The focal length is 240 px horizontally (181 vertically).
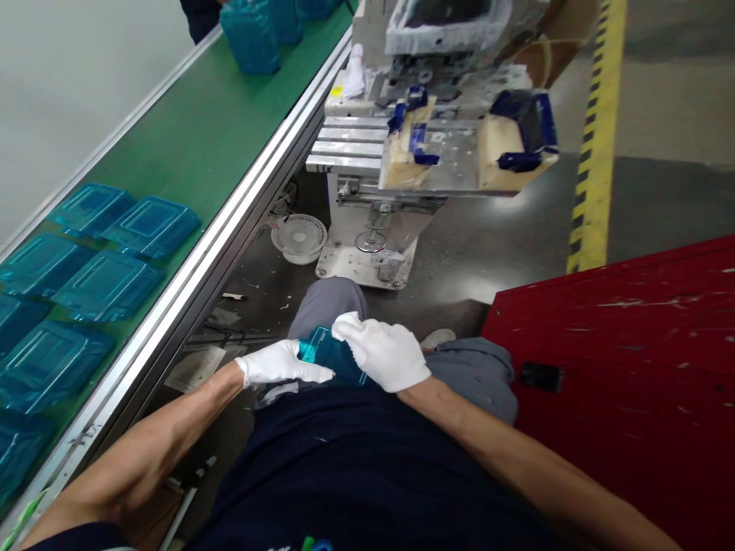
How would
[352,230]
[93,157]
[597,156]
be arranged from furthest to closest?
[597,156], [352,230], [93,157]

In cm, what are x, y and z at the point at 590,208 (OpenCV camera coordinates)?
(106.1, -44.0, 153.5)

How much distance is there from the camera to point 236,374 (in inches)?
11.16

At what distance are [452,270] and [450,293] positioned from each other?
0.496ft

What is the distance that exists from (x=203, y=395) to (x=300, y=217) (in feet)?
3.035

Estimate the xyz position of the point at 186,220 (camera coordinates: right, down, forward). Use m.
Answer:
(-0.286, -0.119, 0.320)

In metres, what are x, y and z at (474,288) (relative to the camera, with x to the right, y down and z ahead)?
(0.475, 0.081, 1.296)

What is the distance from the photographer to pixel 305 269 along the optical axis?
1.171 meters

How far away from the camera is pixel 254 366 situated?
0.298 meters

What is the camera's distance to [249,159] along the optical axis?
419 millimetres

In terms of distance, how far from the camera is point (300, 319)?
1.526 ft

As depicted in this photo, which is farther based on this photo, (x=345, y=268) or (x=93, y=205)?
(x=345, y=268)

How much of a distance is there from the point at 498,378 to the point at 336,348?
0.342 metres

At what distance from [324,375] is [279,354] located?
75 millimetres

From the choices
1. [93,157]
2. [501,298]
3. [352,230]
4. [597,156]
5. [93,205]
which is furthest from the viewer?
[597,156]

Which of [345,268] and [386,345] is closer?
[386,345]

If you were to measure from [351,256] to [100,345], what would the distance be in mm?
924

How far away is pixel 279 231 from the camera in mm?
1012

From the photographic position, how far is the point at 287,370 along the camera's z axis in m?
0.310

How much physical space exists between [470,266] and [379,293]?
0.478 m

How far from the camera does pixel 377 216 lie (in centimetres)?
62.8

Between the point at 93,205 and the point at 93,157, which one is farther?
the point at 93,157

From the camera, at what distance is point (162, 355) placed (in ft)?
0.973
